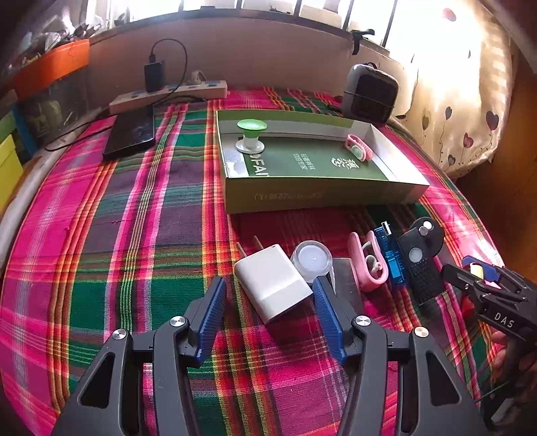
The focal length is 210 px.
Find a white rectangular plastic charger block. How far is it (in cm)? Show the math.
Location: (274, 281)
Edge pixels: (253, 253), (289, 309)
Apparent size = sqrt((289 - 253)^2 + (309 - 253)^2) = 67 px
Real size ≈ 3.9 cm
Depth = focal length * real size / apparent size = 210 * 3.9 / 67 = 12.2 cm
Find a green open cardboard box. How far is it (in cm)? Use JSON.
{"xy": [312, 195], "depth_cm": 16.6}
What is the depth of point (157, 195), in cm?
16.9
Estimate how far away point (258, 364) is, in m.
0.102
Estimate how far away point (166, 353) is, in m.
0.056
